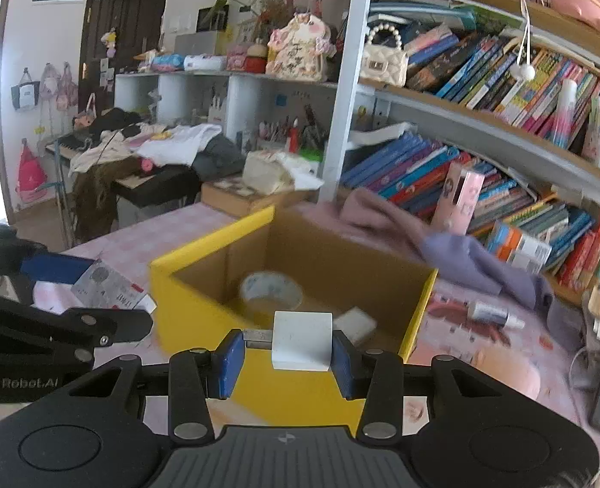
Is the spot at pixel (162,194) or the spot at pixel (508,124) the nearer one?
the spot at pixel (508,124)
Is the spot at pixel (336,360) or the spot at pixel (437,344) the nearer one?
the spot at pixel (336,360)
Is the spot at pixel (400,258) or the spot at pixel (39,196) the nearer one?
the spot at pixel (400,258)
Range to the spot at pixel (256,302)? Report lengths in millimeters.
427 mm
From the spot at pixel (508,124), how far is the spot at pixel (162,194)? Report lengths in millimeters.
812 mm
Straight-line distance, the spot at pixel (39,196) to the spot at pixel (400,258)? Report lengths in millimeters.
2758 mm
